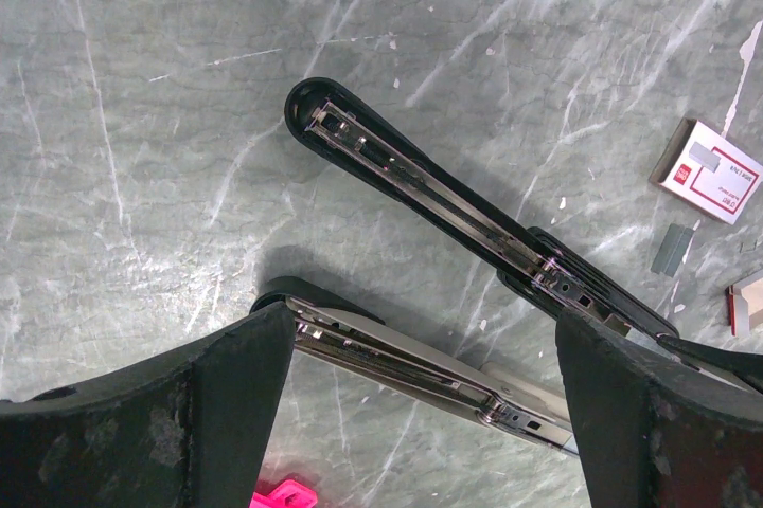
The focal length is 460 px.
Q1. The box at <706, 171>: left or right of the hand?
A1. That's right.

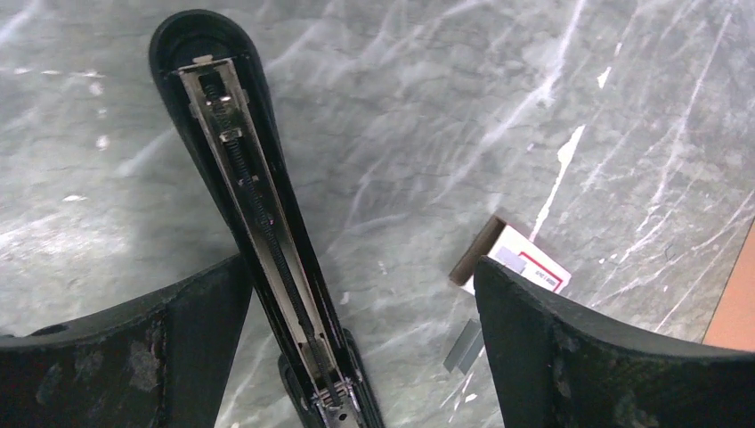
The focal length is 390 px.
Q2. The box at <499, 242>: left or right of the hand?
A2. That's right.

